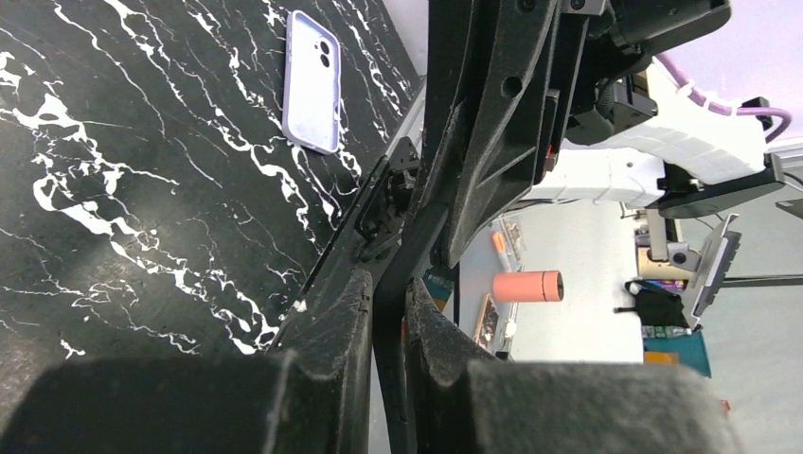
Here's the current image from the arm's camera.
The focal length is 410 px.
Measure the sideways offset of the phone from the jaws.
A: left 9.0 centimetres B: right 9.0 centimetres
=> A: left 9.0 centimetres
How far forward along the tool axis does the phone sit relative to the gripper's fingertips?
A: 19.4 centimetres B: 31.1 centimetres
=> B: 31.1 centimetres
